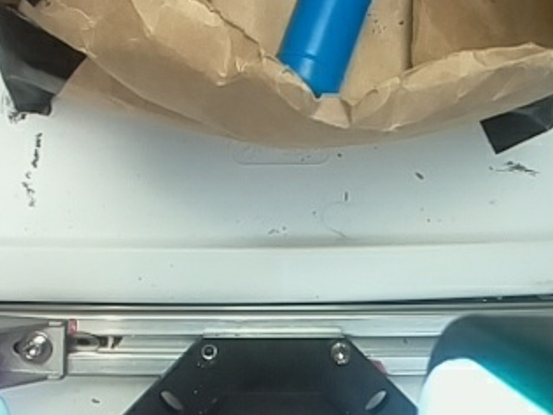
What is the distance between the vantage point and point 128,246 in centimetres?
27.3

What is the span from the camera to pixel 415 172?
0.290 meters

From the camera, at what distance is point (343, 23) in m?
0.264

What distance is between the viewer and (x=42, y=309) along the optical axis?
271 mm

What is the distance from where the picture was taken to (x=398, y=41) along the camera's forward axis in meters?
0.289

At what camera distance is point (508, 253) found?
11.58 inches

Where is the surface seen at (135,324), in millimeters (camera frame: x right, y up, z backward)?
(-67, -57, -275)

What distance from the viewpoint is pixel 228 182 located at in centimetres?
27.8

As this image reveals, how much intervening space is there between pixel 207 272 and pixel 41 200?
0.287 ft

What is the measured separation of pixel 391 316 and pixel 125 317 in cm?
12.8

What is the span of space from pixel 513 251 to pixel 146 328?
0.181 meters

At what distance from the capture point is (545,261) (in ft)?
0.972

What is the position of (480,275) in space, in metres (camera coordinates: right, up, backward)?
(0.098, -0.033, -0.292)

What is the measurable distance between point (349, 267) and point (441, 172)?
0.212 ft

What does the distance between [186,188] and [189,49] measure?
126 millimetres

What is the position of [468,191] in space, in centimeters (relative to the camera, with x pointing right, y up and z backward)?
(9.3, 0.8, -29.3)

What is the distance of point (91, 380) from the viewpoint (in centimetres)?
27.4

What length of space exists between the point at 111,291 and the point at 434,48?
19.4 centimetres
